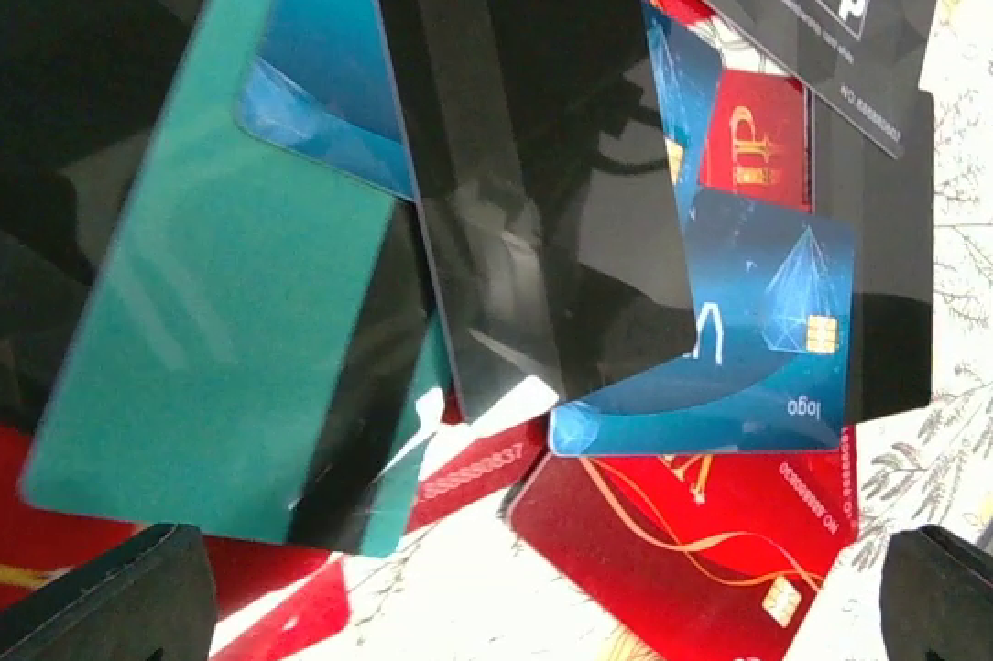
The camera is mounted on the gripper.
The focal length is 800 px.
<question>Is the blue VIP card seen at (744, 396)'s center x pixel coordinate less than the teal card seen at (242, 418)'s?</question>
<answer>No.</answer>
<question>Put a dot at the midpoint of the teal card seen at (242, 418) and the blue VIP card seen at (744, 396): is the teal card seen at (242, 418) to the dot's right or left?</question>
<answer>Left.</answer>
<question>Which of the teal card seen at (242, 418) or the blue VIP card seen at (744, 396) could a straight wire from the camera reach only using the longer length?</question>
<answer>The blue VIP card.</answer>
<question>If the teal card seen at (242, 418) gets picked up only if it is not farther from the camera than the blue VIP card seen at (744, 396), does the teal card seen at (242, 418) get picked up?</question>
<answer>Yes.</answer>
